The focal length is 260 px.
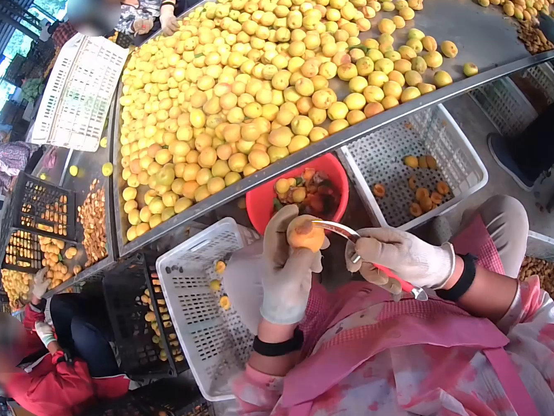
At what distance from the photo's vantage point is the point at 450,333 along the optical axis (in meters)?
0.211

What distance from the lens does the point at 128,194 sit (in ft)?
2.317

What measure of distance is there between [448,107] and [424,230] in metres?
0.506

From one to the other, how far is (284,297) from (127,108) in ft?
3.113

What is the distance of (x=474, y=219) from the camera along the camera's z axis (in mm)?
430

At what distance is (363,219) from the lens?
87.0 centimetres

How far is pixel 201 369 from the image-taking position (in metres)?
0.683

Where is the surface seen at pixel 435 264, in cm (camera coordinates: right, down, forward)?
(18.0, 6.4, 24.6)

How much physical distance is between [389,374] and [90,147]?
118.9 centimetres

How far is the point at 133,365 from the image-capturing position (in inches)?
31.42

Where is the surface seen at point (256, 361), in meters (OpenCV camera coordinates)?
(-0.028, 0.212, 0.306)

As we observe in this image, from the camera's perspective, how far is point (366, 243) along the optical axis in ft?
0.862

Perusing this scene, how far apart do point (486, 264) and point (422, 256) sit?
270mm

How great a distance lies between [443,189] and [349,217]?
0.361m

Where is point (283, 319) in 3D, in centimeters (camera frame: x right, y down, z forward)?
(0.8, 13.6, 29.4)

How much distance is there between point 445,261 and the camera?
24.7cm

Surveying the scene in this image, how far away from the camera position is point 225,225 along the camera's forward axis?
2.485 feet

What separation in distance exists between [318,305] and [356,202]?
506mm
